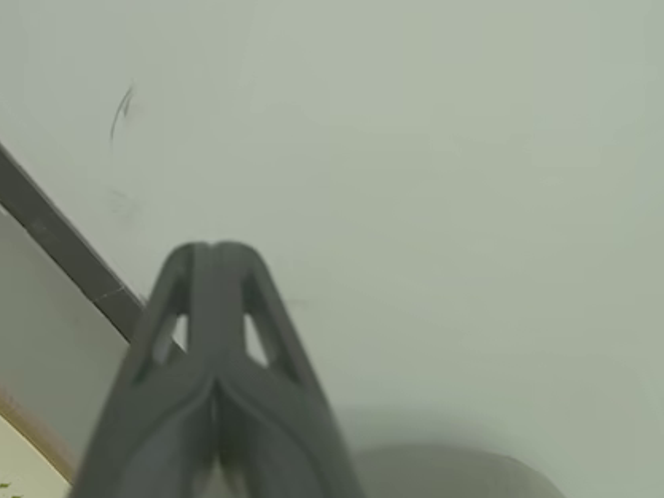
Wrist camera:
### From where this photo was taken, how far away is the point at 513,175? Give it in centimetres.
64.1 cm

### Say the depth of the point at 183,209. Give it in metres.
0.693 m

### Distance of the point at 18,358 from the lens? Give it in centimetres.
64.2 cm

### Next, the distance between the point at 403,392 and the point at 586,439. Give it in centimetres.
18.3 cm

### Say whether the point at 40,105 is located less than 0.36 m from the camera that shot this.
no

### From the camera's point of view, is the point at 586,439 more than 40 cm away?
yes

